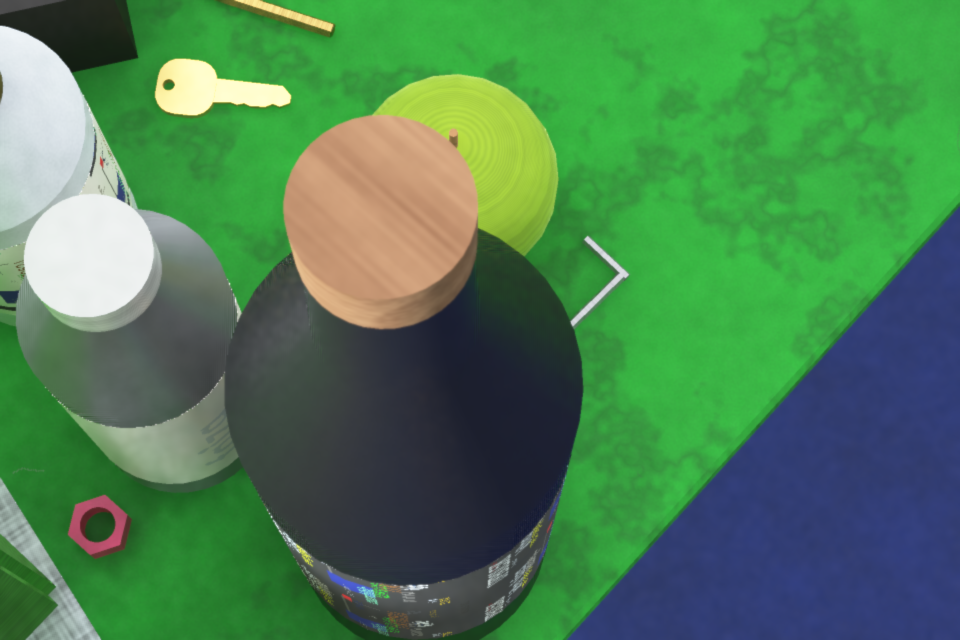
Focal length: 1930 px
What's the camera's distance to the nut at pixel (82, 519)? No need to be exact. Tell me briefly.

Maybe 58 cm.

Please compute the straight-line distance between the key at pixel (210, 90) and the nut at pixel (82, 519). No need to be exact. Tell me briefly.

That's roughly 14 cm.

How far does the camera sit from the bottle at pixel (132, 337)? No need to be exact. Tell me briefly.

It's 47 cm away.

What is the depth value of pixel (100, 303)? No need to be exact. Tell me briefly.

Approximately 45 cm.

